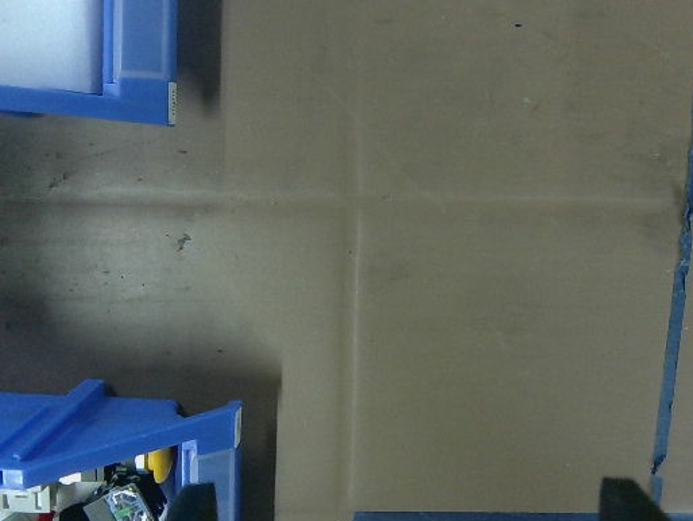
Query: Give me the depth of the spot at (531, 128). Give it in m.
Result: 0.429 m or so.
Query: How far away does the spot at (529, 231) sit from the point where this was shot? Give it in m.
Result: Maybe 0.440 m.
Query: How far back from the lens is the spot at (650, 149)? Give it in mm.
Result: 431 mm.
